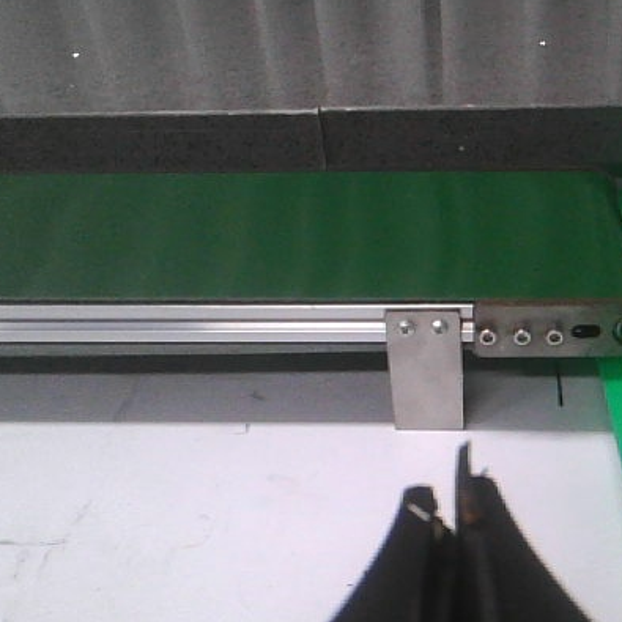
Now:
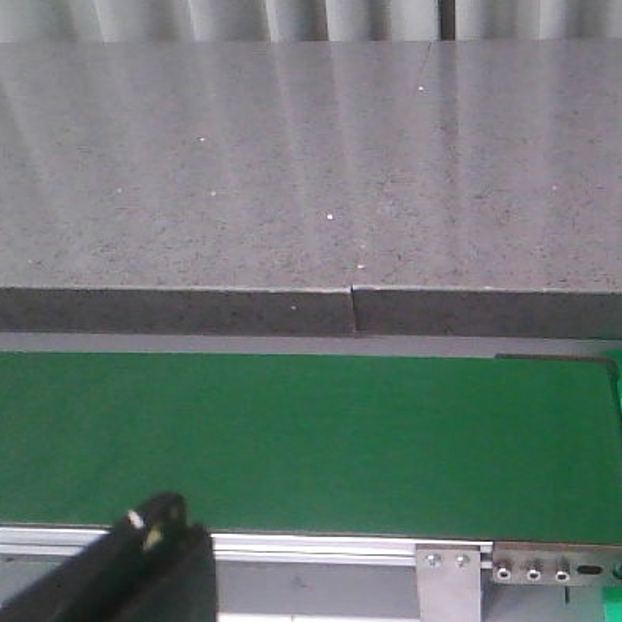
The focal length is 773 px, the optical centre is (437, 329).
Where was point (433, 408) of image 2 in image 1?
[409, 207]
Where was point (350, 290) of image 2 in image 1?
[318, 112]
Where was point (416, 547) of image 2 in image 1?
[386, 312]
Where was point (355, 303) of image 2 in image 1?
[324, 129]
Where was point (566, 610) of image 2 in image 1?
[561, 410]
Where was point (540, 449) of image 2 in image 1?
[530, 234]
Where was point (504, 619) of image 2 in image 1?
[492, 420]
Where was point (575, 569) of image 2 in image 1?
[569, 330]
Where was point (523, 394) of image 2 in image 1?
[510, 195]
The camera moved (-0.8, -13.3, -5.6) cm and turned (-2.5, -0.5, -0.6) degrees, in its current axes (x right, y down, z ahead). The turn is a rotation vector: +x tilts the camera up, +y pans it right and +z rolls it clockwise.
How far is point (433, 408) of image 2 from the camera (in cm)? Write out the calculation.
Match in image 1: (409, 207)
Lens distortion: small
Without the rotation = (409, 207) rotated by (2.5, 0.5, 0.6) degrees = (417, 172)
Disparity in y = 172 − 408 = -236 px
Pixels from centre = 172 − 329 = -157 px
Depth = (focal length × move down − pixels from centre × move ahead) / disparity = (773 × (-13.3) − (-157) × (-5.6)) / (-236) = (-10280.9 − 879.2) / (-236) = -11160.1 / (-236) = 47.3 cm
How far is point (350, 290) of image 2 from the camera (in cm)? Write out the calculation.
Match in image 1: (318, 112)
Lens distortion: small
Without the rotation = (318, 112) rotated by (2.5, 0.5, 0.6) degrees = (326, 74)
Disparity in y = 74 − 290 = -216 px
Pixels from centre = 74 − 329 = -255 px
Depth = (focal length × move down − pixels from centre × move ahead) / disparity = (773 × (-13.3) − (-255) × (-5.6)) / (-216) = (-10280.9 − 1428) / (-216) = -11708.9 / (-216) = 54.2 cm
